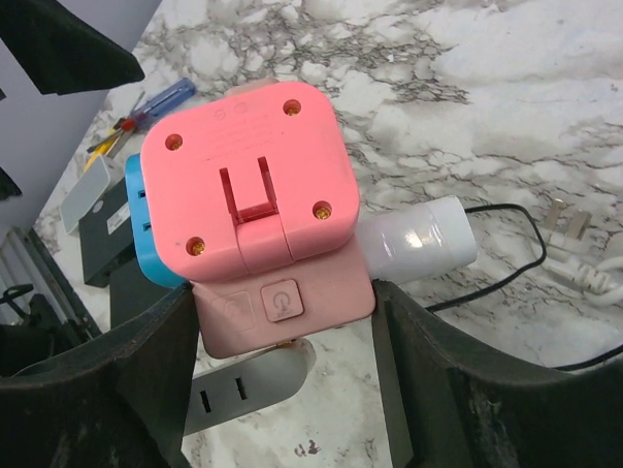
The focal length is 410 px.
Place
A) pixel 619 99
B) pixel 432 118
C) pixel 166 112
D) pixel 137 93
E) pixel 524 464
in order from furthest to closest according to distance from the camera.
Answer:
pixel 137 93, pixel 166 112, pixel 432 118, pixel 619 99, pixel 524 464

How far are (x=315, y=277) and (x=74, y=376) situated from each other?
0.078 metres

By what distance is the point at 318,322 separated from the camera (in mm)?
131

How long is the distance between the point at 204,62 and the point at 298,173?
46.3cm

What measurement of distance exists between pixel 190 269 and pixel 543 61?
0.296 metres

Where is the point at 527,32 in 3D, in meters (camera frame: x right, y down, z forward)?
(0.162, -0.151, 0.302)

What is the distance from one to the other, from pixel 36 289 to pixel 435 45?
60.3 centimetres

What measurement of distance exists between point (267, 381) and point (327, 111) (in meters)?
0.088

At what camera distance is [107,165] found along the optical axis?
0.534 meters

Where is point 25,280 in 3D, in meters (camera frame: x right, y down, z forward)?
(-0.429, 0.070, 0.597)

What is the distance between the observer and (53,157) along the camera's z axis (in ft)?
2.191

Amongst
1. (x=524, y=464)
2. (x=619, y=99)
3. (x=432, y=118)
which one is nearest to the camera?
(x=524, y=464)

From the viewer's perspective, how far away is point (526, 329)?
0.809 feet

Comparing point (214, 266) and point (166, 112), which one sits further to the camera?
point (166, 112)

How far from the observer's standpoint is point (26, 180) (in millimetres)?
656

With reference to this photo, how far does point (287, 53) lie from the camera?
0.439 meters

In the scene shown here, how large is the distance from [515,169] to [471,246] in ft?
0.533

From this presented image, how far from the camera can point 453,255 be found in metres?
0.146

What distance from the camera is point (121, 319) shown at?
415 mm

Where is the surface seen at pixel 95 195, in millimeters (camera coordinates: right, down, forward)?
(-280, -49, 520)

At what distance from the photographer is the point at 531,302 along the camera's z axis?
24.9 centimetres

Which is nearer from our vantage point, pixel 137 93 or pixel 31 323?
pixel 31 323

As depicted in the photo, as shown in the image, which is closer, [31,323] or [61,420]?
[61,420]
